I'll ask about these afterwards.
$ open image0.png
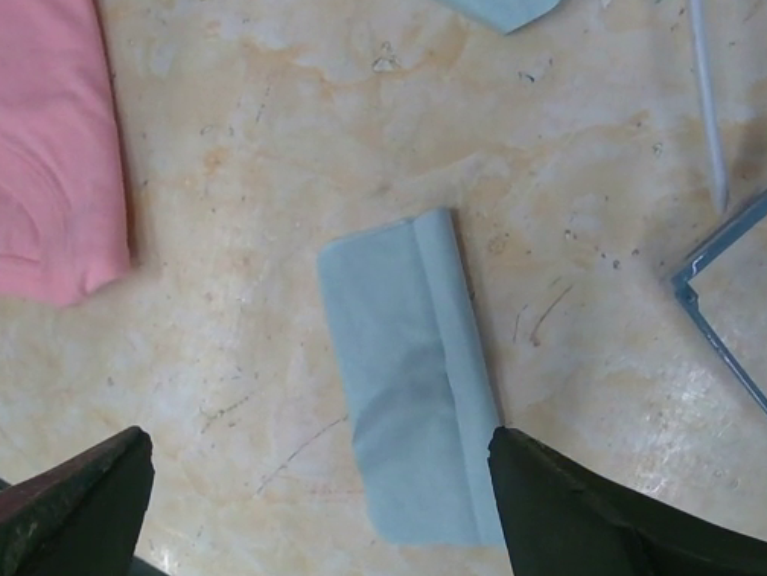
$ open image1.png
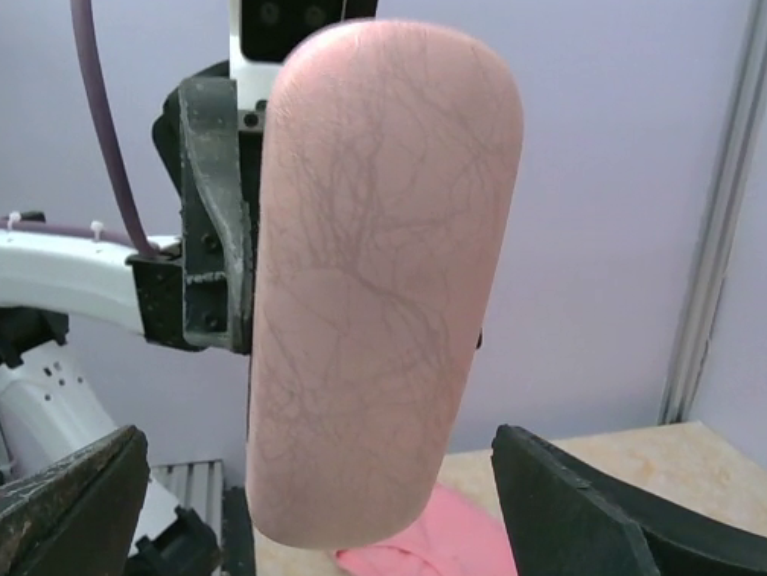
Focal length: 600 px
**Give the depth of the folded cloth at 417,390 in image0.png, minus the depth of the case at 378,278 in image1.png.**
4.3in

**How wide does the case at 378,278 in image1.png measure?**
2.3in

